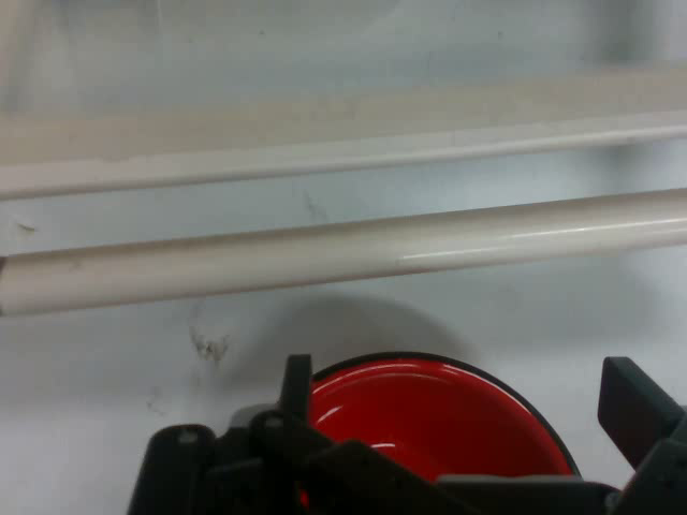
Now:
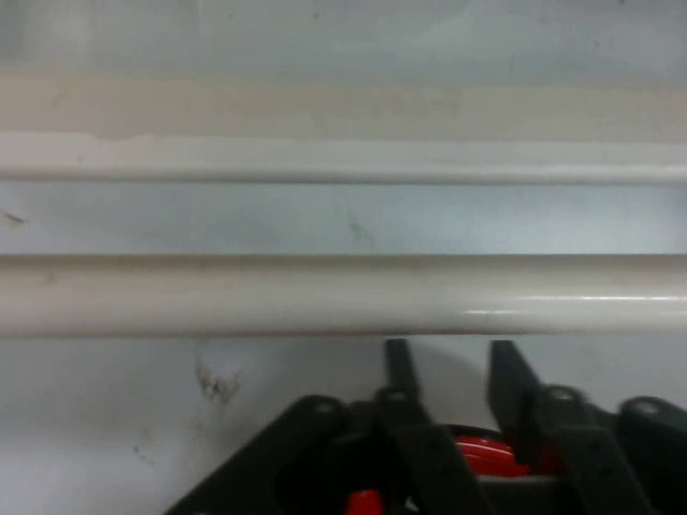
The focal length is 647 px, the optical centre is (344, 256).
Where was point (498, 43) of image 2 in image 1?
[417, 40]
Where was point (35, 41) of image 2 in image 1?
[25, 76]
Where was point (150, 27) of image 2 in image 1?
[122, 55]
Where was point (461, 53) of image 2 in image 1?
[387, 52]
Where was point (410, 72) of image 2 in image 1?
[346, 72]
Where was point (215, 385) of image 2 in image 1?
[208, 347]
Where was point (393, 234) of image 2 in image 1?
[343, 210]
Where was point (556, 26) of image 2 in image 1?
[465, 21]
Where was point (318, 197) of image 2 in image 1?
[278, 185]
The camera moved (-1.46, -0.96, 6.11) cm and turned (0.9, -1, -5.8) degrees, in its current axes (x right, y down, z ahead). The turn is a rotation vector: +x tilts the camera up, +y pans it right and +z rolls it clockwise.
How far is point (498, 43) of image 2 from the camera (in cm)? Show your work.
Match in image 1: (417, 40)
Lens distortion: small
Corrected for the turn = (417, 40) rotated by (-0.9, 1, 5.8) degrees = (449, 60)
Disparity in x = 449 - 498 = -49 px
Pixels from centre = 449 - 344 = 105 px
Depth = (focal length * move right - pixels from centre * move ahead) / disparity = (647 * (-1.46) - 105 * 6.11) / (-49) = (-944.62 - 641.55) / (-49) = -1586.17 / (-49) = 32.4 cm
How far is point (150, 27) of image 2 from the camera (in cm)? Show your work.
Match in image 1: (122, 55)
Lens distortion: small
Corrected for the turn = (122, 55) rotated by (-0.9, 1, 5.8) degrees = (156, 47)
Disparity in y = 47 - 27 = 20 px
Pixels from centre = 47 - 256 = -209 px
Depth = (focal length * move down - pixels from centre * move ahead) / disparity = (647 * (-0.96) - (-209) * 6.11) / 20 = (-621.12 - (-1276.99)) / 20 = 655.87 / 20 = 32.8 cm
